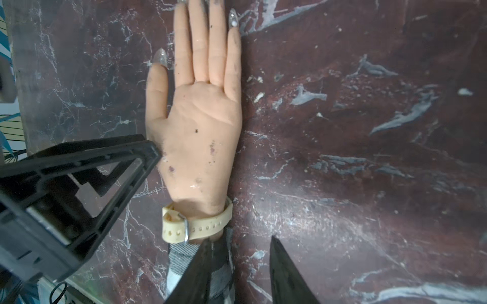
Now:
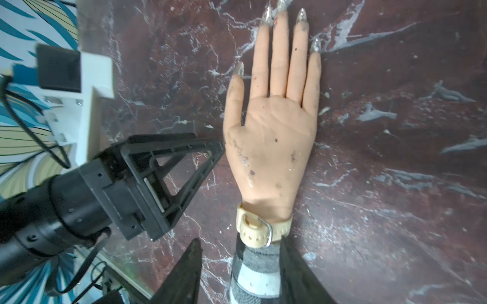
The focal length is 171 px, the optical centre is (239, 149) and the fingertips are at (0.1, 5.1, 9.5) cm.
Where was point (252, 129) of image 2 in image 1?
[173, 121]
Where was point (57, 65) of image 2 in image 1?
out of view
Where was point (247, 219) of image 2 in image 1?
[170, 218]
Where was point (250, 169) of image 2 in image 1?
[169, 166]
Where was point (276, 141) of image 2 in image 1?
[196, 132]
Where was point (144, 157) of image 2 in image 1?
[27, 179]
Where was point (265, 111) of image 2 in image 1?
[186, 99]
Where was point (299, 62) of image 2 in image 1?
[216, 41]
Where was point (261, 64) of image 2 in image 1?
[181, 47]
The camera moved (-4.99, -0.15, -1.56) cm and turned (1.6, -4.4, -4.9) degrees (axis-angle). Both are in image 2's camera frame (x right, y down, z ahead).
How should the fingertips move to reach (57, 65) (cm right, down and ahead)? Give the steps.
Match in image 1: out of view, so can't triangulate
Depth ≈ 12.7 cm
Right of the camera ≈ -13.6 cm
Down from the camera ≈ -5.8 cm
Offset = (right, down, depth) - fingertips = (-13.6, -5.8, 12.7) - (0.1, 5.1, 9.5) = (-13.7, -10.9, 3.2) cm
If I closed now, would that point be between the fingertips? no
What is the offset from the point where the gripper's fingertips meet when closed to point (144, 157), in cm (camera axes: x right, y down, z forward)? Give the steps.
Match in image 1: (27, 179)
Lens distortion: small
With the camera's turn undone = (27, 179) rotated by (-1.6, 4.4, 4.9) degrees = (55, 165)
Disparity in x = 55 - 144 = -89 px
Pixels from centre = 55 - 239 = -184 px
Depth = (focal length · move right - pixels from centre · move ahead) / disparity = (171 · (-4.99) - (-184) · (-1.56)) / (-89) = (-853.29 - 287.04) / (-89) = -1140.33 / (-89) = 12.8 cm
Right of the camera = (x - centre x) · depth / focal length = (144 - 239) · 12.8 / 171 = -7.1 cm
Down from the camera = (y - centre y) · depth / focal length = (157 - 149) · 12.8 / 171 = 0.6 cm
Offset = (right, down, depth) - fingertips = (-7.1, 0.6, 12.8) - (0.1, 5.1, 9.5) = (-7.2, -4.5, 3.3) cm
If I closed now, would that point be between the fingertips? no
